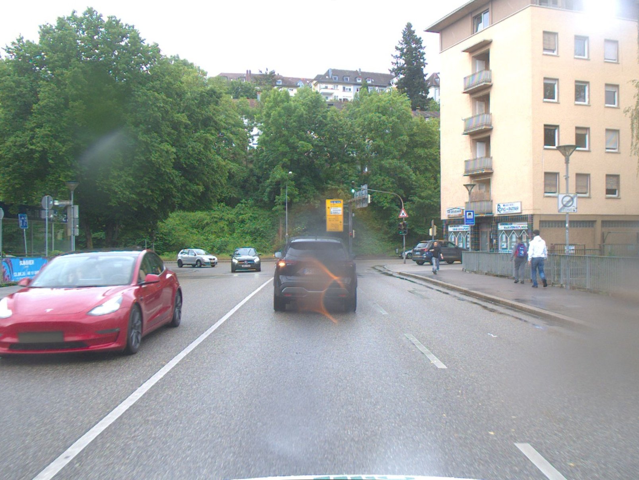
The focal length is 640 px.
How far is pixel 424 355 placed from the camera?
28.4ft

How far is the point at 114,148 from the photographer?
129 ft

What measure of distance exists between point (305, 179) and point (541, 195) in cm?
4213

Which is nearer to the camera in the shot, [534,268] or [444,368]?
[444,368]

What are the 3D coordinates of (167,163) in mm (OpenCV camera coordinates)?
(-9086, -4349, 38759)

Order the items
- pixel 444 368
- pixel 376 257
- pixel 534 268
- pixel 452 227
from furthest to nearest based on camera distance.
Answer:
pixel 376 257 → pixel 452 227 → pixel 534 268 → pixel 444 368

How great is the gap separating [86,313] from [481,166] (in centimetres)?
3910

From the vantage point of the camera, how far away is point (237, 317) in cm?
1280

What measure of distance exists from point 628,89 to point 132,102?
1286 inches

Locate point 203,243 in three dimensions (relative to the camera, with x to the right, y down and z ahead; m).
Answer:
(-13.64, 0.36, 76.53)

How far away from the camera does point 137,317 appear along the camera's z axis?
8934 mm

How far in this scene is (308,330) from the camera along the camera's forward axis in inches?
432

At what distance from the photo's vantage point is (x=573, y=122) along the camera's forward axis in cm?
4142

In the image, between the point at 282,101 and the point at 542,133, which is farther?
the point at 282,101

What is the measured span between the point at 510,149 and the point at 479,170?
286 cm

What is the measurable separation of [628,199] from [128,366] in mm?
42234

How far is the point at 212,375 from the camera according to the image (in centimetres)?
731

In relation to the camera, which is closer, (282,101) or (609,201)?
(609,201)

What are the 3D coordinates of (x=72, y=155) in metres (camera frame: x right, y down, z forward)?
(-14.32, -4.66, 37.57)

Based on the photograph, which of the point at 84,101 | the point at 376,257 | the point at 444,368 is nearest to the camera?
the point at 444,368

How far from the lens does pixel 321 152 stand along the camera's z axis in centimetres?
7845

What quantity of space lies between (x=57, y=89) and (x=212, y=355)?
106ft

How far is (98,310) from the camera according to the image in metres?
8.66
